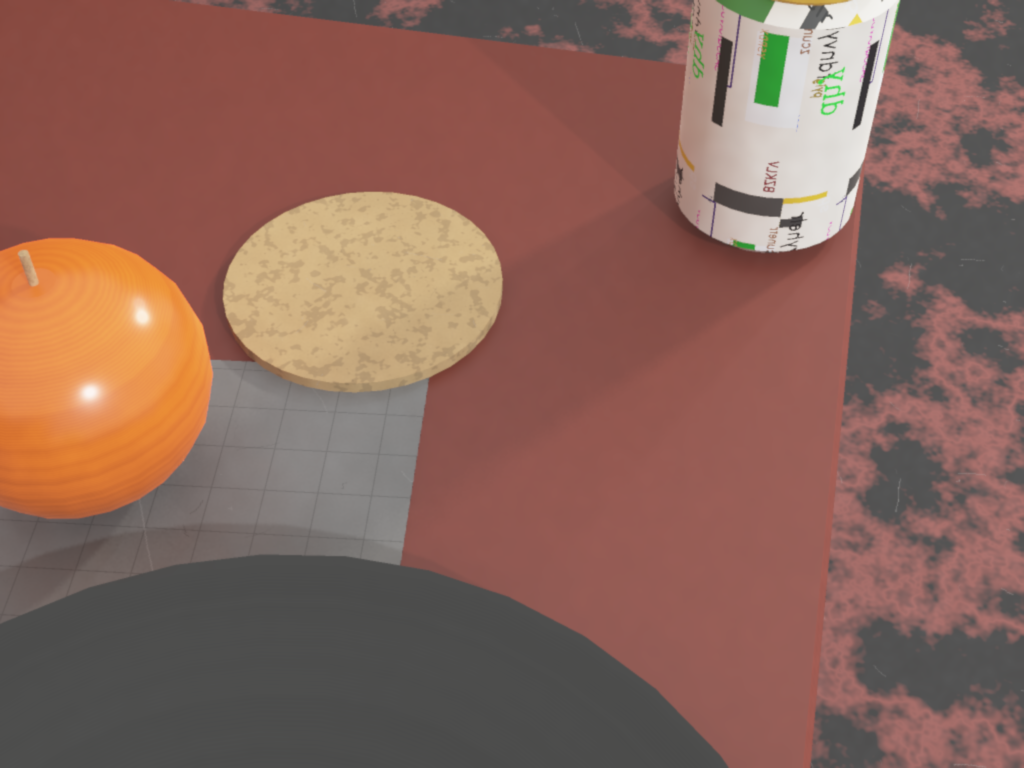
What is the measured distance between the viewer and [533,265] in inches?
18.20

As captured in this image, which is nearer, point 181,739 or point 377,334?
point 181,739

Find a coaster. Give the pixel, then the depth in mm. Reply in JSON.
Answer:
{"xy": [363, 291], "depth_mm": 447}

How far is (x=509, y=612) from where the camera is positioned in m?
0.342

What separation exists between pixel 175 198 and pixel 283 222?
45 mm

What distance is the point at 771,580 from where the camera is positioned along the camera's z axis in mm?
376

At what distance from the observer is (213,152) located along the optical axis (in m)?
0.504

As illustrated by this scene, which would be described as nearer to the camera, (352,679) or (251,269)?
(352,679)

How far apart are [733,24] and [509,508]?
155 millimetres

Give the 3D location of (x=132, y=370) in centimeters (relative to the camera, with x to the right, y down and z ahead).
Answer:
(-9.6, -0.3, 35.1)

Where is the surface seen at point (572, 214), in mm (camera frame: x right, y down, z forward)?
(21, -59, 480)

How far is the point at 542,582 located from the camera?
0.376m

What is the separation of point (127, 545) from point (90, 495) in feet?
0.098

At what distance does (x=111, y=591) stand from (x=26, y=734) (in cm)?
3.9

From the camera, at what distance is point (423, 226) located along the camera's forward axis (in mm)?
469

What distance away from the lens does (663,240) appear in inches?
18.52

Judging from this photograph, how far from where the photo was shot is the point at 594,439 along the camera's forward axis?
41.1 centimetres
